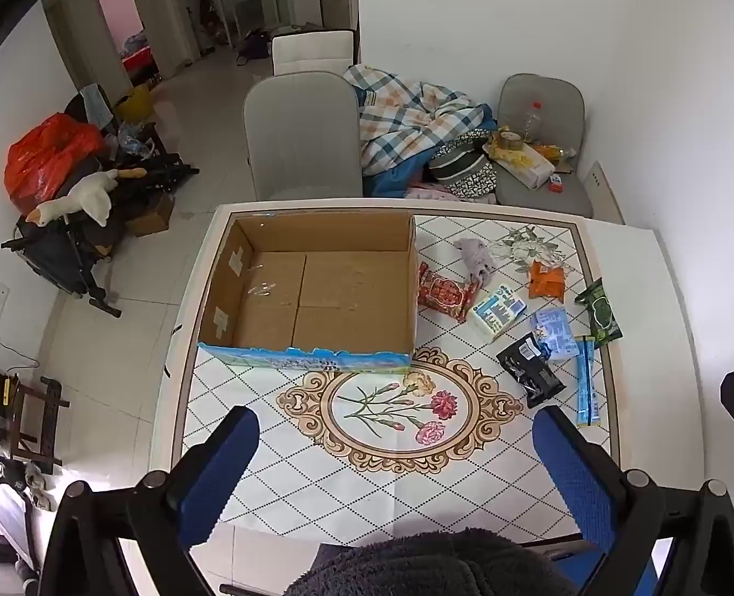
How far is the spot at x=580, y=462 away from the open cardboard box at x=307, y=288 in metres? Return JSON.
=> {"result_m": 0.478}
How much distance separates the camera from the grey cloth at x=472, y=257 in metres? Return JSON.
=> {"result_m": 0.525}
For this image, determine the depth of the blue stick at x=588, y=390. (in metres) Return JSON.
=> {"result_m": 0.388}
quick q: the spot at x=177, y=244 farther from cam than the spot at x=631, y=195? Return JSON.
=> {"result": true}
Let me know the depth of the spot at x=277, y=380. (in metres) Return JSON.
=> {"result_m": 0.455}
Does the camera see the spot at x=580, y=462 from a shorter distance than the open cardboard box at x=307, y=288? Return JSON.
=> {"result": true}
The spot at x=372, y=234: less than 1 meter from camera? Return JSON.
=> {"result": true}
Which is closer to where the photo was taken from, the spot at x=314, y=145 or the spot at x=174, y=95? Return JSON.
=> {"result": "spot at x=314, y=145"}
